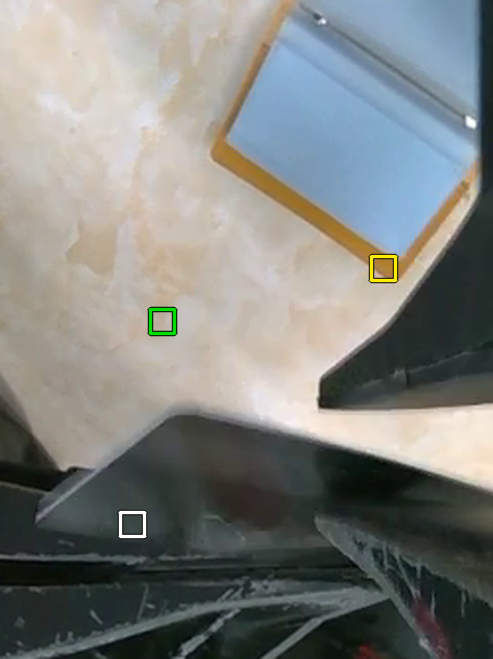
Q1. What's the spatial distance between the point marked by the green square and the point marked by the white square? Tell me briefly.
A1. Estimated: 327 millimeters.

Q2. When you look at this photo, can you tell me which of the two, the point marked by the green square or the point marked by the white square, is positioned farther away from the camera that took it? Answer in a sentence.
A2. It's the point marked by the green square.

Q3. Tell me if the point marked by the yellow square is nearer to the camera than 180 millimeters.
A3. No.

